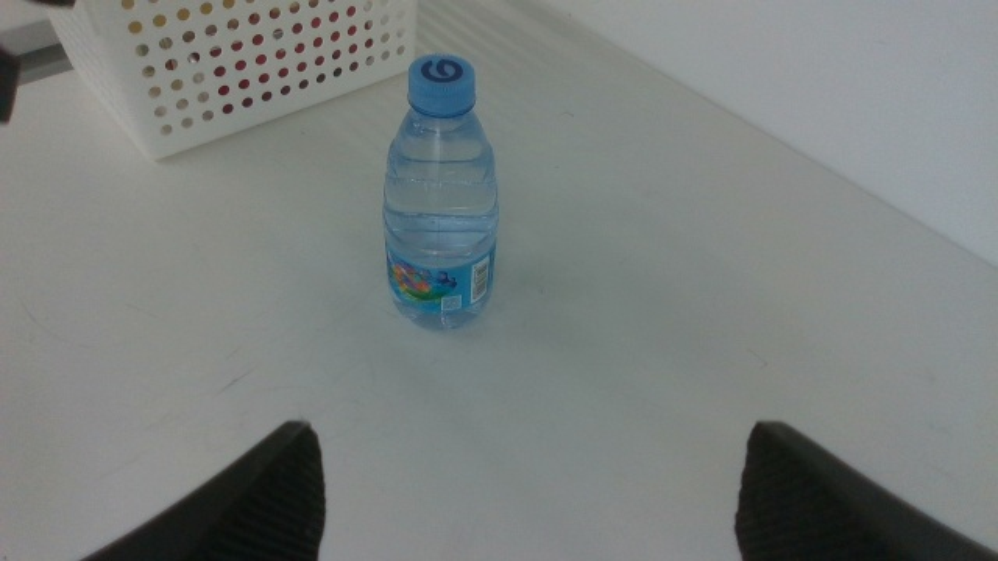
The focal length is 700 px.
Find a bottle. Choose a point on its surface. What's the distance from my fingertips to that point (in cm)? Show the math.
Where the fingertips would meet: at (537, 468), depth ≈ 11.9 cm
Bottle: at (442, 197), depth ≈ 35.2 cm
Ahead = object depth − fingertip depth = 35.2 − 11.9 = 23.3 cm
Right of the fingertips ≈ -3.5 cm
Down from the fingertips ≈ -7.3 cm
Straight-line distance = √(ahead² + right² + down²) = √(23.3² + (-3.5)² + (-7.3)²) = 24.7 cm
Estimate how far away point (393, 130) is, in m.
0.578
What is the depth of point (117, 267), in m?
0.459
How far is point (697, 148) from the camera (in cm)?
59.4
